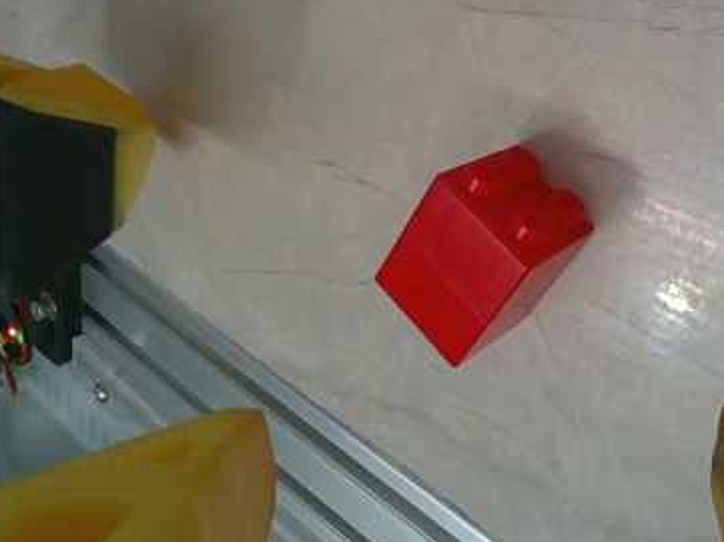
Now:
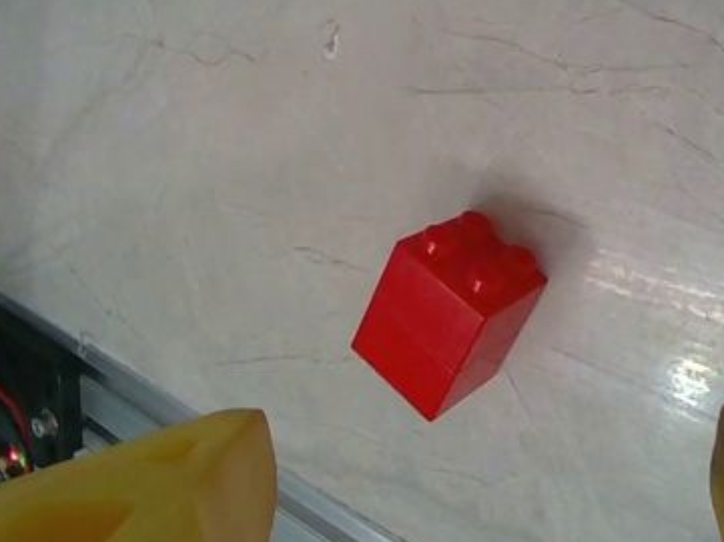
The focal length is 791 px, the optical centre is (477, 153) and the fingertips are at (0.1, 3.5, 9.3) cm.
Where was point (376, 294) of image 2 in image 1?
[407, 228]
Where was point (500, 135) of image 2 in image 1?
[559, 67]
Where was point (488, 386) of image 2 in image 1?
[515, 331]
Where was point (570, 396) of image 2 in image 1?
[603, 352]
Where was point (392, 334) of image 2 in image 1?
[420, 271]
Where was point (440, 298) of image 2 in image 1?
[479, 241]
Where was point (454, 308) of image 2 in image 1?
[494, 254]
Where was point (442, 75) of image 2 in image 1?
out of view
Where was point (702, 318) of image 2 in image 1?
out of view
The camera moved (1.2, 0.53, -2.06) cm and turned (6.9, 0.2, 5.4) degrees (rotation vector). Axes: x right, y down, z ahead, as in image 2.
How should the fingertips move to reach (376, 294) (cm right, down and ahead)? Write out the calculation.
In image 1: (407, 228)
Lens distortion: small
Corrected for the turn = (407, 228) rotated by (-6.9, -0.2, -5.4) degrees = (415, 332)
Shift in x = 415 − 376 = 39 px
Pixels from centre = 415 − 477 = -62 px
Depth = (focal length × move right − pixels from centre × move ahead) / shift = (791 × 1.2 − (-62) × (-2.06)) / 39 = (949.2 − 127.72) / 39 = 821.48 / 39 = 21.1 cm
Right of the camera = (x − centre x) × depth / focal length = (376 − 477) × 21.1 / 791 = -2.7 cm
Down from the camera = (y − centre y) × depth / focal length = (294 − 153) × 21.1 / 791 = 3.8 cm
Offset = (right, down, depth) − fingertips = (-2.7, 3.8, 21.1) − (0.1, 3.5, 9.3) = (-2.8, 0.3, 11.8) cm
Would the fingertips close on that exact spot? no
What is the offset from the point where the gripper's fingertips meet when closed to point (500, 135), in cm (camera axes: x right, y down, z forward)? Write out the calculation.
In image 1: (559, 67)
Lens distortion: small
Corrected for the turn = (559, 67) rotated by (-6.9, -0.2, -5.4) degrees = (552, 155)
Shift in x = 552 − 500 = 52 px
Pixels from centre = 552 − 477 = 75 px
Depth = (focal length × move right − pixels from centre × move ahead) / shift = (791 × 1.2 − 75 × (-2.06)) / 52 = (949.2 − (-154.5)) / 52 = 1103.7 / 52 = 21.2 cm
Right of the camera = (x − centre x) × depth / focal length = (500 − 477) × 21.2 / 791 = 0.6 cm
Down from the camera = (y − centre y) × depth / focal length = (135 − 153) × 21.2 / 791 = -0.5 cm
Offset = (right, down, depth) − fingertips = (0.6, -0.5, 21.2) − (0.1, 3.5, 9.3) = (0.5, -4.0, 11.9) cm
Would the fingertips close on that exact spot? no
